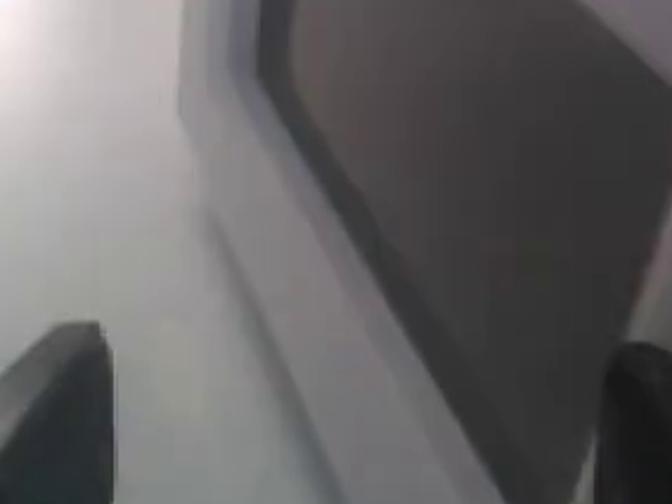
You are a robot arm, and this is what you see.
Q: How far back from the lens is the point at (x=128, y=398)? No need to be exact.
A: The camera is 37cm from the point at (x=128, y=398).
Q: the point at (x=225, y=332) vs the point at (x=375, y=346), which is further away
A: Looks like the point at (x=225, y=332).
Q: how far away is the point at (x=98, y=467) from the camera in this shot
No need to be exact.
A: The depth is 12cm.
Q: The point at (x=112, y=173) — depth? No need to be exact.
A: Somewhere near 45cm.
Q: If I'm looking through this camera, how far away is the point at (x=62, y=221)? No need to be exact.
A: Maybe 43cm.
Q: Please report the distance between the lens and the point at (x=294, y=13). No need to be exact.
A: It's roughly 35cm from the lens.
Q: Calculate the distance from the point at (x=225, y=332) to the point at (x=112, y=173). No need to be exact.
A: Looks like 10cm.
